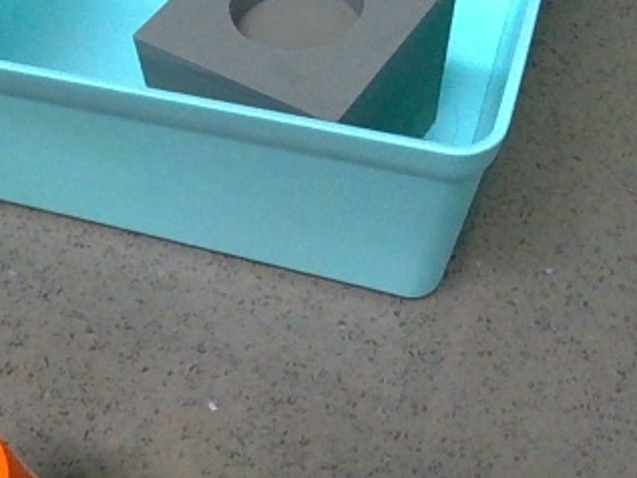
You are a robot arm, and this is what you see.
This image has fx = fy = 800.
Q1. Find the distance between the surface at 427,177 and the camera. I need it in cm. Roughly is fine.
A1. 25

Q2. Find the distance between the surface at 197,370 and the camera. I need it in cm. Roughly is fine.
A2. 31

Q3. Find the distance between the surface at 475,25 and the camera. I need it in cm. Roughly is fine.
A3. 42

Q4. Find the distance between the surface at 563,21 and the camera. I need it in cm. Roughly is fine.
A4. 42

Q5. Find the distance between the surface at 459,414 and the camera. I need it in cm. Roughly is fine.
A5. 30

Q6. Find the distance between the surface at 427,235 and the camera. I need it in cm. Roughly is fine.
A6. 28

